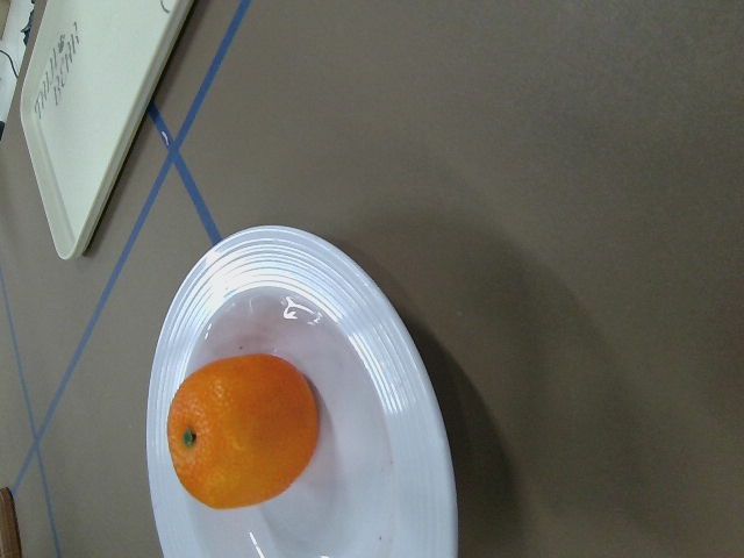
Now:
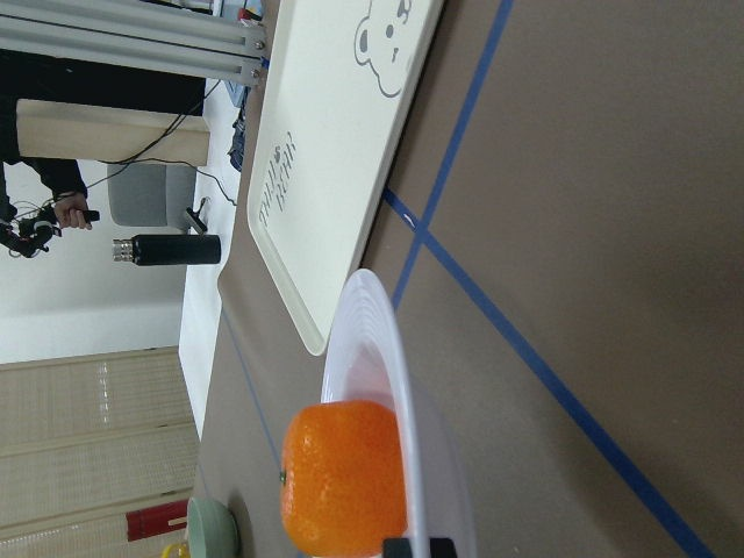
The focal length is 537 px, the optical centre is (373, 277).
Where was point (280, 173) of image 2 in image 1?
[61, 65]
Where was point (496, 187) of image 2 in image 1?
[235, 122]
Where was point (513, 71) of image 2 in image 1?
[263, 18]
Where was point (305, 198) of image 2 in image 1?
[80, 96]
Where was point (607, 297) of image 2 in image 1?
hidden
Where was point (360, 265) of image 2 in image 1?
[120, 175]
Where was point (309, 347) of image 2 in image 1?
[60, 249]
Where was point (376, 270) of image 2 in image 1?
[131, 181]
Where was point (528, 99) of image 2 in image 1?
[269, 47]
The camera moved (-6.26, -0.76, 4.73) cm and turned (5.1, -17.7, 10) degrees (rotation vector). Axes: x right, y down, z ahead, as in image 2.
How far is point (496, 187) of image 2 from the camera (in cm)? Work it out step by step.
In image 1: (235, 122)
Lens distortion: small
Without the rotation = (235, 122) rotated by (-5.1, 17.7, -10) degrees = (385, 188)
Disparity in x = 385 - 496 = -111 px
Pixels from centre = 385 - 373 = 12 px
Depth = (focal length · move right - pixels from centre · move ahead) / disparity = (537 · (-6.26) - 12 · 4.73) / (-111) = (-3361.62 - 56.76) / (-111) = -3418.38 / (-111) = 30.8 cm
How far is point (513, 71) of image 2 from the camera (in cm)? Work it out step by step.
In image 1: (263, 18)
Lens distortion: small
Without the rotation = (263, 18) rotated by (-5.1, 17.7, -10) degrees = (394, 88)
Disparity in x = 394 - 513 = -119 px
Pixels from centre = 394 - 373 = 21 px
Depth = (focal length · move right - pixels from centre · move ahead) / disparity = (537 · (-6.26) - 21 · 4.73) / (-119) = (-3361.62 - 99.33) / (-119) = -3460.95 / (-119) = 29.1 cm
